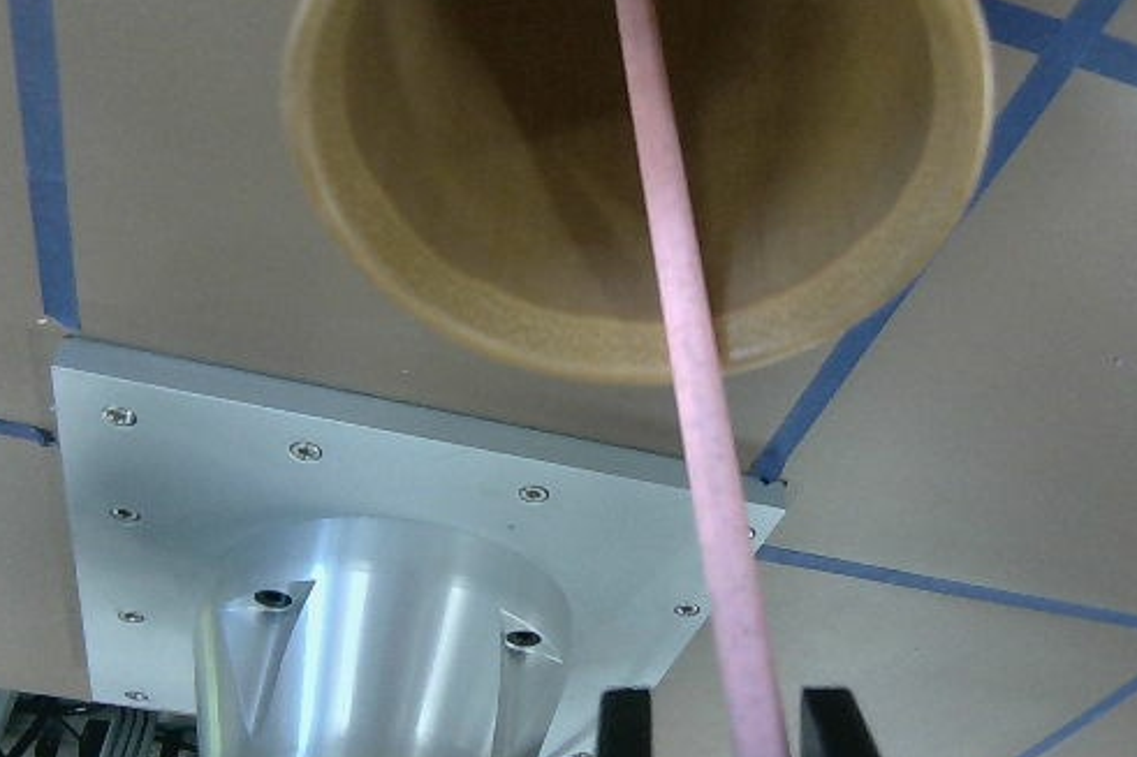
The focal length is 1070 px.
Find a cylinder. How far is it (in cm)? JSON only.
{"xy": [455, 93], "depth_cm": 16.6}
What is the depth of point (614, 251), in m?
0.17
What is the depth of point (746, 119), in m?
0.18
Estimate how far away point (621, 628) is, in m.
0.45
